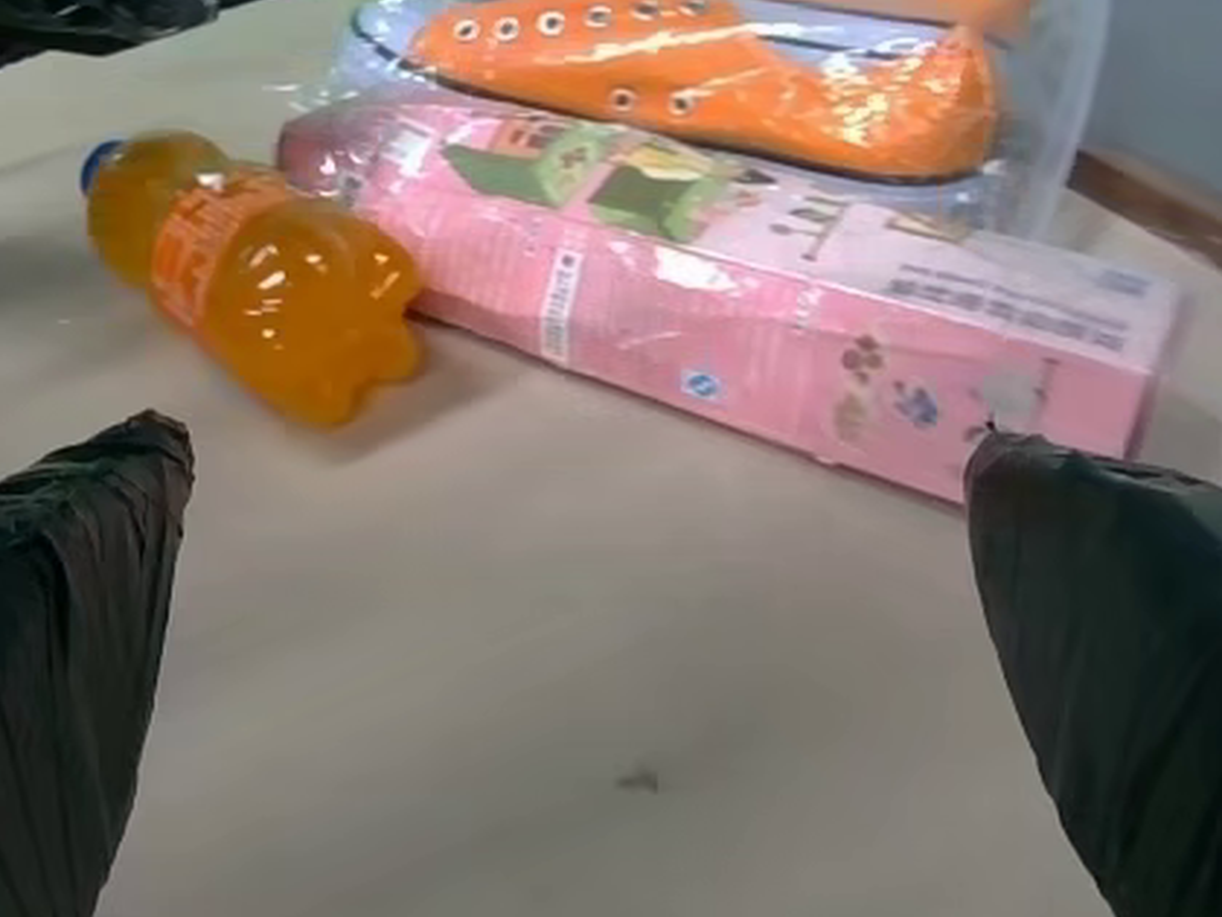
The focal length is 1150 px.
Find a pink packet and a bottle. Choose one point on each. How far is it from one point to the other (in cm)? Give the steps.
Pink packet: at (842, 330), depth ≈ 29.6 cm
Bottle: at (286, 286), depth ≈ 31.8 cm
Offset across the image ≈ 14.7 cm
Depth offset = 31.8 - 29.6 = 2.2 cm
Total distance = sqrt(offset across the image^2 + depth offset^2) = sqrt(14.7^2 + 2.2^2) = 14.9 cm
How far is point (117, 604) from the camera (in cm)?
8.3
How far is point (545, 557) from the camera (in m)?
0.29
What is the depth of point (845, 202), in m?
0.32
